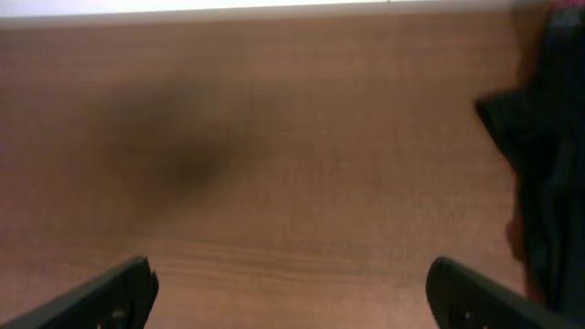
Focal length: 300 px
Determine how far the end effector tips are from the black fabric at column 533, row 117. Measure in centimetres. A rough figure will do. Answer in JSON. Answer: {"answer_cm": 39}
